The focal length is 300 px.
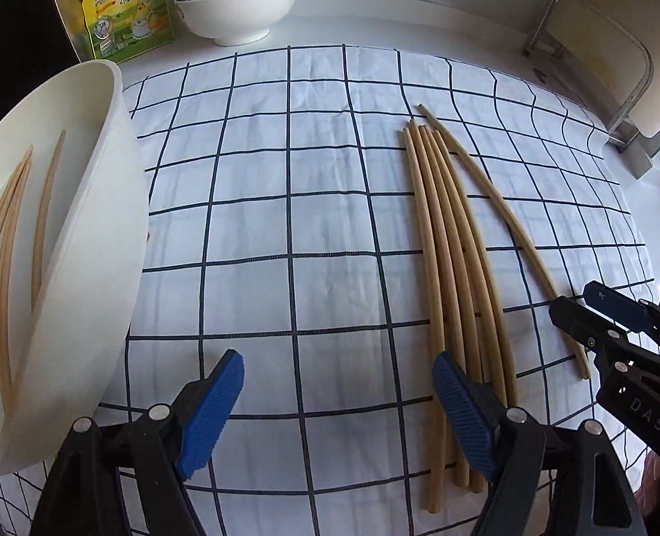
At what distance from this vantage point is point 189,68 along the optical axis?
0.654ft

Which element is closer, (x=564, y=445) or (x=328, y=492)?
(x=564, y=445)

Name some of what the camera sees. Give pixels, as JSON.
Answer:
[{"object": "yellow-green seasoning pouch", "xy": [125, 17]}]

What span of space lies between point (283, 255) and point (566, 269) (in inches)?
7.60

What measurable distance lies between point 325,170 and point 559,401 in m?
0.207

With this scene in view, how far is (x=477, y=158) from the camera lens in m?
0.190

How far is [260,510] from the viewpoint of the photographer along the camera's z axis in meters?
0.101

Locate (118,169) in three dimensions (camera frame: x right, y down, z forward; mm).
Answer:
(-89, -42, 95)

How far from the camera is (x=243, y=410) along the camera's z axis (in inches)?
4.76

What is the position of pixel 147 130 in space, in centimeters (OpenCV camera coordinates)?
(-14.9, -11.3, 18.7)

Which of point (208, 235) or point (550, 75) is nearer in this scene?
point (208, 235)

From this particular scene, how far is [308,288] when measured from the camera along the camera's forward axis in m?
0.145

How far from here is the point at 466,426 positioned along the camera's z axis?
7.5 cm

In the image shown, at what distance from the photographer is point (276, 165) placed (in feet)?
0.571

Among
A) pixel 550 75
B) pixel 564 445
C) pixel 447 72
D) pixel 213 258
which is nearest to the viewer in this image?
pixel 564 445

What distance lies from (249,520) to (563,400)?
191 mm

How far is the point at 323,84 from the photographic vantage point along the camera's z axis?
205mm

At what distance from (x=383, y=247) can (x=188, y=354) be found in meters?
0.116
